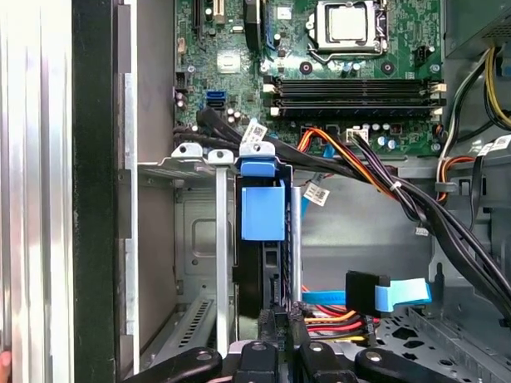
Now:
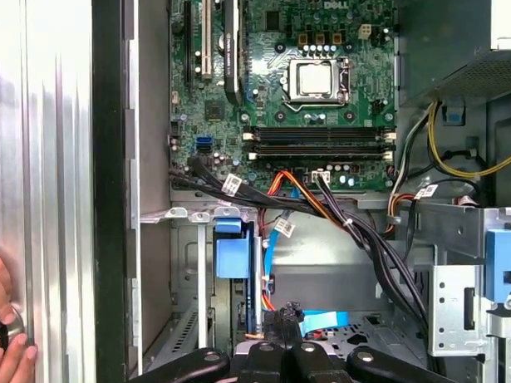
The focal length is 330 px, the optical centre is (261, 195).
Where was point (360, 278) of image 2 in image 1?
[402, 261]
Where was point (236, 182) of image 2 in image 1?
[259, 132]
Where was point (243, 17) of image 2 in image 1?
out of view
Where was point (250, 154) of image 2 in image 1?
[272, 110]
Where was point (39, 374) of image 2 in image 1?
[17, 379]
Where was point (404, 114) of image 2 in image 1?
[450, 67]
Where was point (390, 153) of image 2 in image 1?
[439, 108]
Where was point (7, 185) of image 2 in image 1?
out of view
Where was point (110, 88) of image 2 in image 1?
out of view
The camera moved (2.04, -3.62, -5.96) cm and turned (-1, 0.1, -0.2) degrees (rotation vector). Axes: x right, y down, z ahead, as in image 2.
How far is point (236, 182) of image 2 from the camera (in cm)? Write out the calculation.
Same point in image 1: (259, 132)
Lens distortion: small
With the camera's turn undone = (259, 132) rotated by (1, -0.1, 0.2) degrees = (259, 126)
Shift in y = 126 - 182 = -56 px
Pixels from centre = 126 - 195 = -69 px
Depth = (focal length * move down - pixels from centre * move ahead) / shift = (330 * (-3.62) - (-69) * (-5.96)) / (-56) = (-1194.6 - 411.24) / (-56) = -1605.84 / (-56) = 28.7 cm
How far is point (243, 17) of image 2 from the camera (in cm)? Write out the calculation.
Same point in image 1: out of view, so can't triangulate
Depth by eye ≈ 30.2 cm
